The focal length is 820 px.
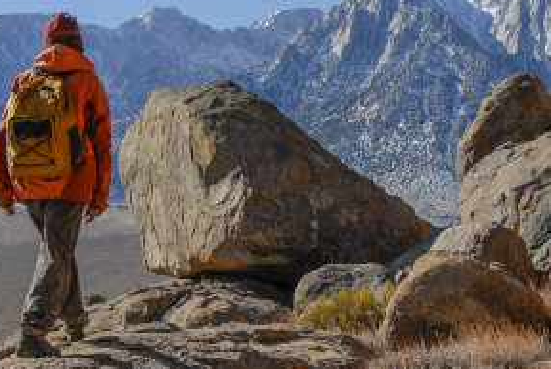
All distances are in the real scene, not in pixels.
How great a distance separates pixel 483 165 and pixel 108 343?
1338cm

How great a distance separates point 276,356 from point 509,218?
10.0m

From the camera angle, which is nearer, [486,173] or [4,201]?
[4,201]

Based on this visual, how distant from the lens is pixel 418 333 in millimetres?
9871

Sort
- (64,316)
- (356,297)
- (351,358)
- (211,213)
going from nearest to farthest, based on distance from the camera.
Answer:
(64,316) < (351,358) < (356,297) < (211,213)

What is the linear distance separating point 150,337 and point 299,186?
29.6ft

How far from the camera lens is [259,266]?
49.3 feet

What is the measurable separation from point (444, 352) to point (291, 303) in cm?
680

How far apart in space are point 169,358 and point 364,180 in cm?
1131

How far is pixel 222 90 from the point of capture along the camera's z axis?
16532 millimetres

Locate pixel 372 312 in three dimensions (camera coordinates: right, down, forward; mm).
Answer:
(1432, 1898, 11958)

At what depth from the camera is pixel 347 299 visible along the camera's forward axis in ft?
40.0

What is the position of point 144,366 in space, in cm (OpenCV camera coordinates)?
(-82, 115, 520)

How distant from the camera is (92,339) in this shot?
6.13m

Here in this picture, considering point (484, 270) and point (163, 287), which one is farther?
point (163, 287)

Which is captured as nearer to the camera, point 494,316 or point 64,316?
point 64,316

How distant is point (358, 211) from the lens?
15.7 meters

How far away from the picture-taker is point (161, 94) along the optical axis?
1776 centimetres

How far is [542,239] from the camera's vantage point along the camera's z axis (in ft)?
47.3

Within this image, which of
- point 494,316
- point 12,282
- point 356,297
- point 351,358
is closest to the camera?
point 351,358

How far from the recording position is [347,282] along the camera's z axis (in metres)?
13.0

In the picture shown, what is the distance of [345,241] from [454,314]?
18.1 feet

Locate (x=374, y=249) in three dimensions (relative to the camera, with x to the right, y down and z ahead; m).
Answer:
(1.92, 1.27, 15.73)
